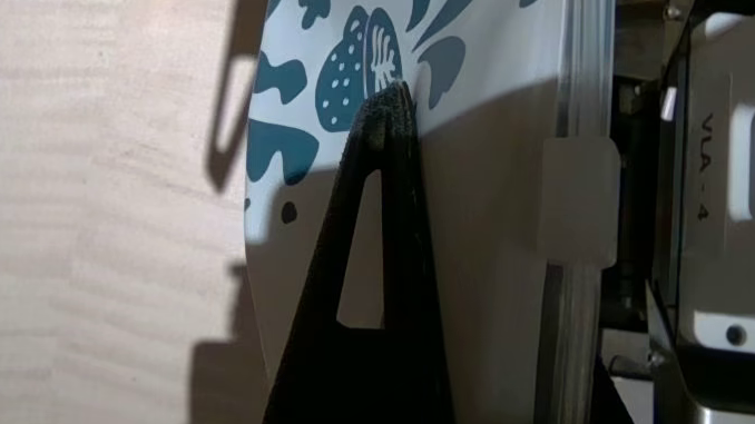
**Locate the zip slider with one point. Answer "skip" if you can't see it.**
(580, 204)

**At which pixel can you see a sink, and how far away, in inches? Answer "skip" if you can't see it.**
skip

